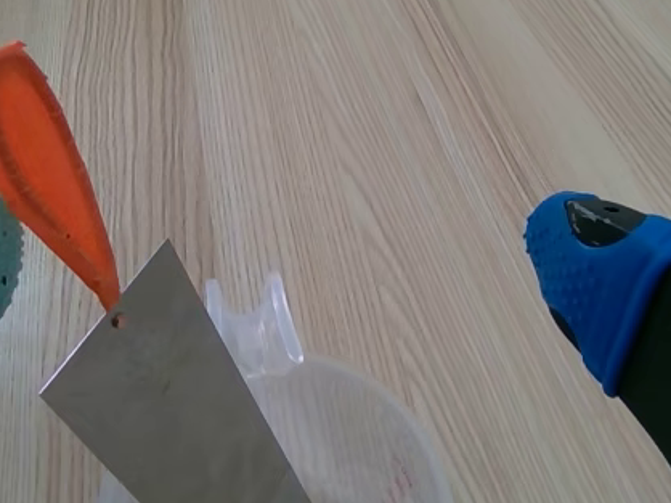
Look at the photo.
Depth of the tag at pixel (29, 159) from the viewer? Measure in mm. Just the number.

97

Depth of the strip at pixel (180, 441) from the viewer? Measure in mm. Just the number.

170

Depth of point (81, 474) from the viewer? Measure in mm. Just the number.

255

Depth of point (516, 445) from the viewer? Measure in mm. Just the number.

273

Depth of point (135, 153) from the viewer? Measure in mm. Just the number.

356

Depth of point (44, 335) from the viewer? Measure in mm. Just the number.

288

